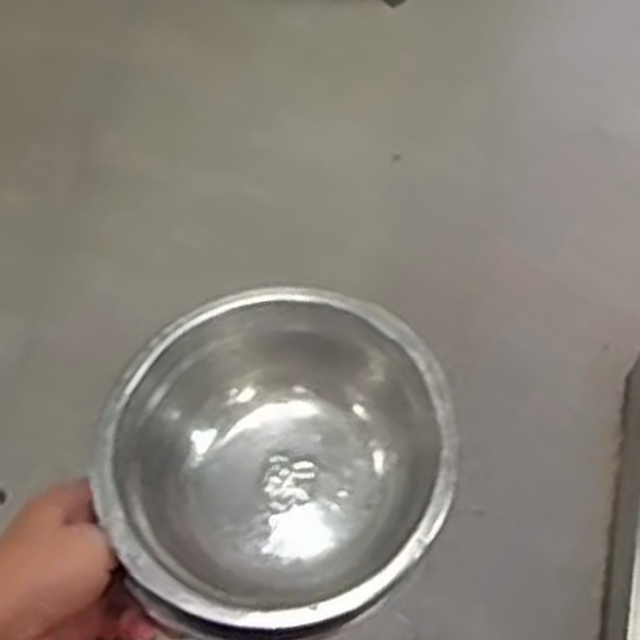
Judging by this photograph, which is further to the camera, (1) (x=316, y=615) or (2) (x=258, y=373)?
(2) (x=258, y=373)

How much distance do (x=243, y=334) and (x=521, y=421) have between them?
3.454 ft

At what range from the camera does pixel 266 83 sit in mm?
1877

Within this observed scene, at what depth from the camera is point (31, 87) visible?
187.9cm

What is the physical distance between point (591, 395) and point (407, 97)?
1.901 feet

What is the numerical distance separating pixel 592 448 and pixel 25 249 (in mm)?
927

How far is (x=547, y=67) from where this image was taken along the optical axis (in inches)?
71.11

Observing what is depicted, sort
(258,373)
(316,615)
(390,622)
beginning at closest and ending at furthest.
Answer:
(316,615) → (258,373) → (390,622)

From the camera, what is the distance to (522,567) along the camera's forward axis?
1539 mm

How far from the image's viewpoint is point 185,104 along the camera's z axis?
74.07 inches

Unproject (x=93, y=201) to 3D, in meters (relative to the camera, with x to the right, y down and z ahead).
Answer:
(-0.351, -0.187, 1.864)

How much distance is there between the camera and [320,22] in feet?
6.167

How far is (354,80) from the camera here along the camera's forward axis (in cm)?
186.5

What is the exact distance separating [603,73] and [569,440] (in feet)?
1.986

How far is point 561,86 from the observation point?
5.864 ft

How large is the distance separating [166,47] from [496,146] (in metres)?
0.556

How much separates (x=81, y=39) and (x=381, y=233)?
574 millimetres

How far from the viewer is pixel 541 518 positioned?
155.2 centimetres

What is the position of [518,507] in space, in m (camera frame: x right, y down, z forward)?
(0.271, 0.256, 1.561)

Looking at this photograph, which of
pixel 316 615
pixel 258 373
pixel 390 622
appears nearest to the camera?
pixel 316 615

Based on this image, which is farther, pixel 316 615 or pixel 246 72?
pixel 246 72

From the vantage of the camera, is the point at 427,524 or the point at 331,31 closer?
the point at 427,524

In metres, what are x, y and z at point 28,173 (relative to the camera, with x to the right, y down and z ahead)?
(-0.452, -0.231, 1.871)
